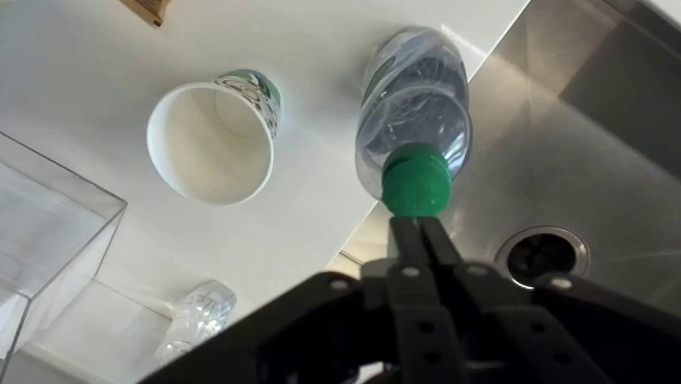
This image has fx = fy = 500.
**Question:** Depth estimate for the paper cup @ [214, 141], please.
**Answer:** 41.9 centimetres

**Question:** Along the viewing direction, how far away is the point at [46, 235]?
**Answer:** 43.1 centimetres

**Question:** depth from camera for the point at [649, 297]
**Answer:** 71.6 centimetres

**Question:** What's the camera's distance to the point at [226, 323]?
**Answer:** 55.1 centimetres

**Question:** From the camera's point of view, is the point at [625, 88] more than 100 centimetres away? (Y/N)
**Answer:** N

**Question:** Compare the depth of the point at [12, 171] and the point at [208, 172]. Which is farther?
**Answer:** the point at [12, 171]

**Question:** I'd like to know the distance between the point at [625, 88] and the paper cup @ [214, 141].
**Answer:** 45.9 centimetres

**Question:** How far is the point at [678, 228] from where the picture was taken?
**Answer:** 65.5 centimetres

